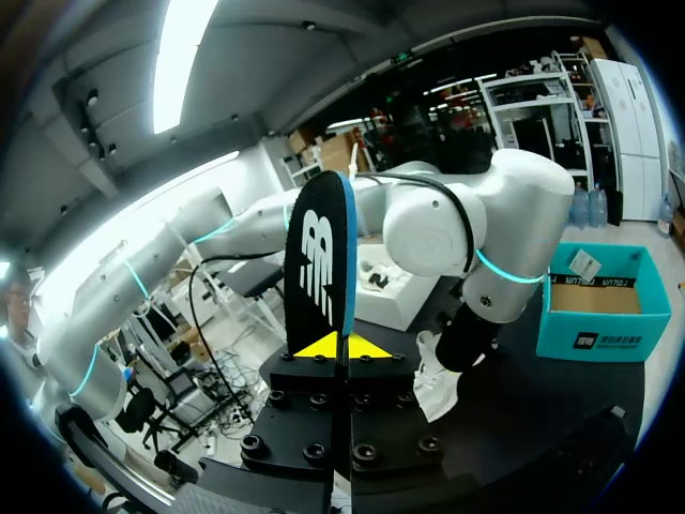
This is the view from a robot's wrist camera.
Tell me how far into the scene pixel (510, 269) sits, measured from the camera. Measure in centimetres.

18.9

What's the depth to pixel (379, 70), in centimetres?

275.2

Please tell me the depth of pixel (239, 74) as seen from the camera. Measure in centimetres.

241.7

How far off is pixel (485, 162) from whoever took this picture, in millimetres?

2689

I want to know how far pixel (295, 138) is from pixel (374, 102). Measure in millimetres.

2084

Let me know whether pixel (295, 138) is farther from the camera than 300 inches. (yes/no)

No

